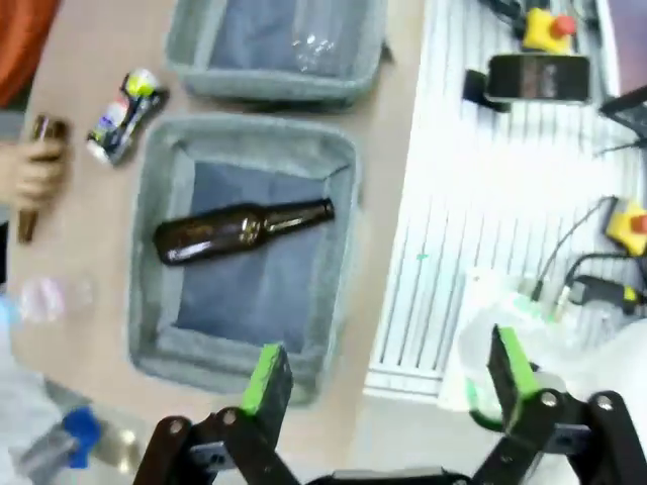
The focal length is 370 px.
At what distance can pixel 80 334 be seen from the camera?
0.451m

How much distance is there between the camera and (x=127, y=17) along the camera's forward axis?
0.409 metres

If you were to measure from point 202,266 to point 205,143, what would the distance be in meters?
0.144

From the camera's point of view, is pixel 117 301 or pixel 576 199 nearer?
pixel 117 301

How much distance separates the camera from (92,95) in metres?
0.422

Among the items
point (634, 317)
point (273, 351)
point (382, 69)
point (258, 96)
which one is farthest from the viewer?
point (634, 317)

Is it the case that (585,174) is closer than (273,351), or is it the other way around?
(273,351)

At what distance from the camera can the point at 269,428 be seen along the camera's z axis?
108 millimetres

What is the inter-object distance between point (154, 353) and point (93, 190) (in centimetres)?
23.9

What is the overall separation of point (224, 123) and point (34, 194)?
0.301 metres

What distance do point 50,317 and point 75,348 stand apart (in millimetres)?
137

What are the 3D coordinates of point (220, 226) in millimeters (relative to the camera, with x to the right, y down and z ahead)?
(-106, -22, 368)

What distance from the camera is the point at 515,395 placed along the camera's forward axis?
3.81 inches

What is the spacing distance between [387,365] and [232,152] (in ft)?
1.332

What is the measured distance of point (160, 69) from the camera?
415 millimetres

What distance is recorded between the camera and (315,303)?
41.9cm

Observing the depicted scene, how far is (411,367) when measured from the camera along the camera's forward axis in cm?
57.2

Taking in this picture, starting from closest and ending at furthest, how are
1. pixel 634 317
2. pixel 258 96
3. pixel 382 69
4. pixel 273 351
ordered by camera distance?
1. pixel 273 351
2. pixel 258 96
3. pixel 382 69
4. pixel 634 317

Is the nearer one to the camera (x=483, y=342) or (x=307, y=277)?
(x=307, y=277)

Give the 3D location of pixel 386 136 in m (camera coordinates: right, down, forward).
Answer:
(0.073, -0.130, 0.412)

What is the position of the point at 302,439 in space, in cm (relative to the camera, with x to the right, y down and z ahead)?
(-2.8, 25.3, 44.1)

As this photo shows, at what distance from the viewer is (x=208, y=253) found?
37.2 cm

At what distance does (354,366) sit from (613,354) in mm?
536
